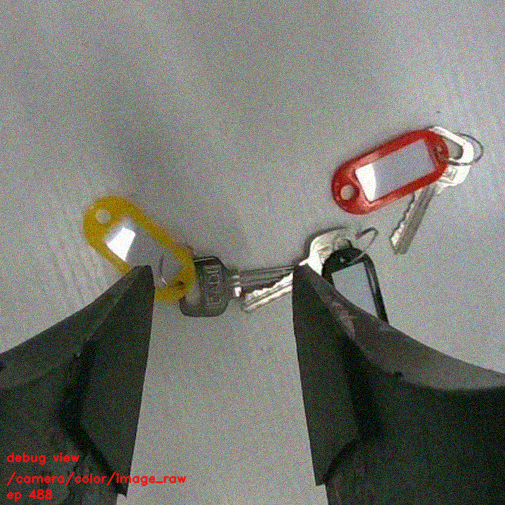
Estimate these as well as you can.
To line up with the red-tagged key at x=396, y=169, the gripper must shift right.
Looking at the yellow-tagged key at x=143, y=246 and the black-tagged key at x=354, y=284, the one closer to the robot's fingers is the yellow-tagged key.
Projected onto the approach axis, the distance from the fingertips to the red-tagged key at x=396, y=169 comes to 5.0 cm.
